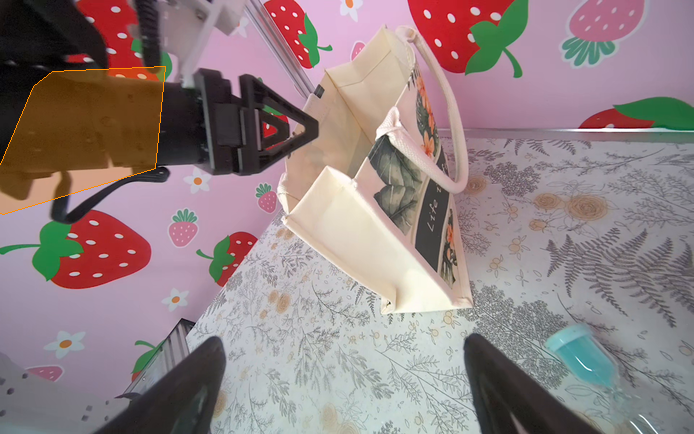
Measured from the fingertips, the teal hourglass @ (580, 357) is 0.275 metres away.
